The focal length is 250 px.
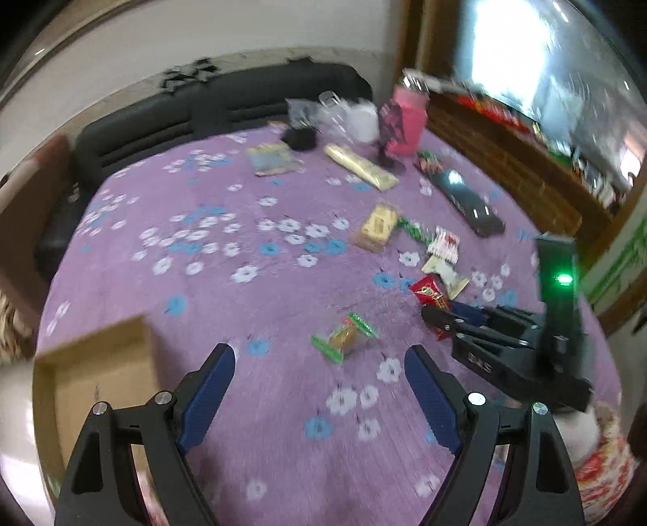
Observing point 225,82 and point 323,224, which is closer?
point 323,224

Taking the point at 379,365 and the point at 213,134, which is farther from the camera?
the point at 213,134

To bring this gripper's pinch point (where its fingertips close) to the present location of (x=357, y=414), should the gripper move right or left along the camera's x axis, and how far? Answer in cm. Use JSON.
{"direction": "right", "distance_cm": 3.1}

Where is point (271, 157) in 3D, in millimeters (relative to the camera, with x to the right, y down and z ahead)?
(-89, -223, 409)

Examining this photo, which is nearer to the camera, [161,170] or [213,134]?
[161,170]

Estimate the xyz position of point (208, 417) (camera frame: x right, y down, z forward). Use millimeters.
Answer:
(-43, 53, 78)

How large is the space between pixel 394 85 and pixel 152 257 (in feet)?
5.68

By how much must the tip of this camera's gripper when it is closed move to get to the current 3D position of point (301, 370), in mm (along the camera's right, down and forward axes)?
(-16, 43, 71)

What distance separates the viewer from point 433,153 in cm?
45.1

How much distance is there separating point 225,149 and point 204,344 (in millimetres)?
419

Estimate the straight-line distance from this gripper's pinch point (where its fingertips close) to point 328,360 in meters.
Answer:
0.09

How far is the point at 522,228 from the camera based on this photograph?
32.2 cm

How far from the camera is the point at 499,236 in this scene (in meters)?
0.31

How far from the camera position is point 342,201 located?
33.9cm

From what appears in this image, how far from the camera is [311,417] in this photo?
17.7 centimetres

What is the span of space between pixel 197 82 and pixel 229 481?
151.6cm

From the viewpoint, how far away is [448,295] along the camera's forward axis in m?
0.25

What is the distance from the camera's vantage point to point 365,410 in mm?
181

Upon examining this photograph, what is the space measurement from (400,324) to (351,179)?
254 mm

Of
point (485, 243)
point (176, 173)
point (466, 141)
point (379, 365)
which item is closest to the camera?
point (379, 365)

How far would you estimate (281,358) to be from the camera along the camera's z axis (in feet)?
0.68

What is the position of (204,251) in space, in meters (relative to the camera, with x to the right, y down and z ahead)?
(-0.138, -0.033, 0.274)

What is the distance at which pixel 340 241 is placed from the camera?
0.956ft

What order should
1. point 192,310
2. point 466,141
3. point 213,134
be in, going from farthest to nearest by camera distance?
point 213,134 → point 466,141 → point 192,310

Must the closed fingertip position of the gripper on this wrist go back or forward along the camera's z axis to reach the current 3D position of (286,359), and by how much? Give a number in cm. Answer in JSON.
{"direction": "forward", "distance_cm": 7.6}

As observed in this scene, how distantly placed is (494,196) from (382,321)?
36.6 cm

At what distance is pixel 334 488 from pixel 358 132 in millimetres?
549
